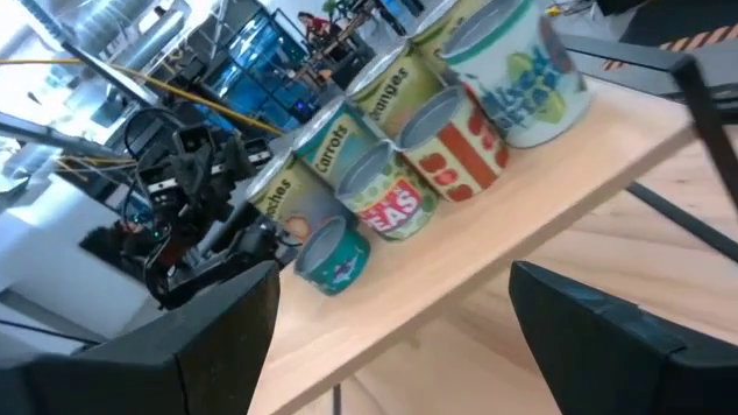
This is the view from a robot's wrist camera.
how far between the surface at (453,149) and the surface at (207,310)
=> about 20.9 cm
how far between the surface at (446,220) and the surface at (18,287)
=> about 527.1 cm
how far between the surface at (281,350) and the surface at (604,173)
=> about 27.8 cm
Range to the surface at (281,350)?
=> about 32.7 cm
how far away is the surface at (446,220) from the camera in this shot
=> about 27.9 cm
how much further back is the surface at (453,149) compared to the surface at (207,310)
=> about 18.0 cm
